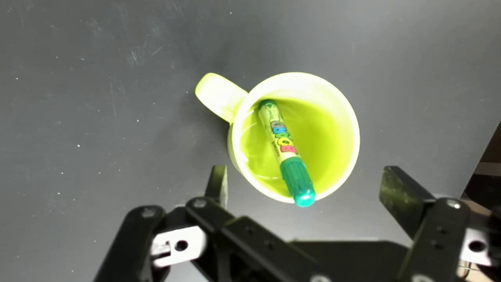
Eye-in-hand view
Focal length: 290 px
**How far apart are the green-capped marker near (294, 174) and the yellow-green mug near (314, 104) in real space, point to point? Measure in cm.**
6.9

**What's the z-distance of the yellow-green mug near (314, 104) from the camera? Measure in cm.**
22.7

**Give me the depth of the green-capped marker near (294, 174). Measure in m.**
0.186

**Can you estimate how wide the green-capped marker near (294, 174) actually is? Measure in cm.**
1.6

